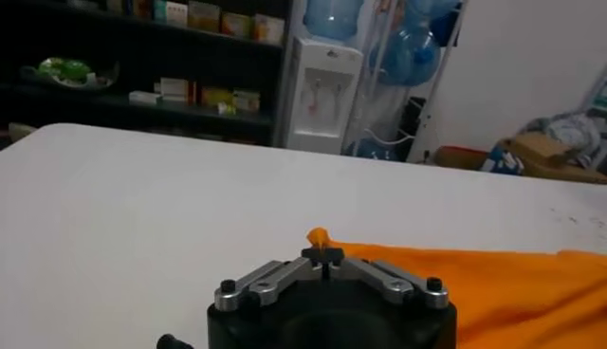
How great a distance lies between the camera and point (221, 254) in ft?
1.025

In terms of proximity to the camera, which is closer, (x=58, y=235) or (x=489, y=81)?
(x=58, y=235)

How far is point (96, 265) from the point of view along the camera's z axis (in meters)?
0.273

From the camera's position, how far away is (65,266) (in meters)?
0.267

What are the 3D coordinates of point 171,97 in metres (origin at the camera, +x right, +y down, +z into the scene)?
(-0.711, -0.421, 1.630)

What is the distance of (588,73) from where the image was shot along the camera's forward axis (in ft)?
6.768

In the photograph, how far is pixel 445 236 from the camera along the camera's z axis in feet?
1.347

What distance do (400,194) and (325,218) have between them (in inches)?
6.14

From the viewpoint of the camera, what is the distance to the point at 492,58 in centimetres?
192.6

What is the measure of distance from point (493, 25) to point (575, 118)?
932mm

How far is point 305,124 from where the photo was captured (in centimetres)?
158.8

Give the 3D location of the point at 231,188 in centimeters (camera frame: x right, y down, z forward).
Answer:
(-10.0, 1.4, 41.9)

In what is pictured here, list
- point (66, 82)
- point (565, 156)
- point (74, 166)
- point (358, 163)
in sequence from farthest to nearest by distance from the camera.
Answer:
1. point (565, 156)
2. point (66, 82)
3. point (358, 163)
4. point (74, 166)

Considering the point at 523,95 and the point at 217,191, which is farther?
the point at 523,95

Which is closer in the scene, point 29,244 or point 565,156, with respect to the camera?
point 29,244

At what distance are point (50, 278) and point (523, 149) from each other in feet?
7.874

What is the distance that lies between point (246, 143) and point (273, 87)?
363 mm

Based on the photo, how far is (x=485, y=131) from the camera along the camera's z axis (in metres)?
2.166

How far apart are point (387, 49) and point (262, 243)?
4.732ft

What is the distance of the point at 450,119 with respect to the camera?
2.085 metres

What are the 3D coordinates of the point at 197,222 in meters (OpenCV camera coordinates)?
(-0.121, 0.050, 0.348)

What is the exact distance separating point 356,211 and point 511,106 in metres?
2.209

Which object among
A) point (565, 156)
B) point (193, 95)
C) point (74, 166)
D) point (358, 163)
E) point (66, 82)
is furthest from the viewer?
point (565, 156)
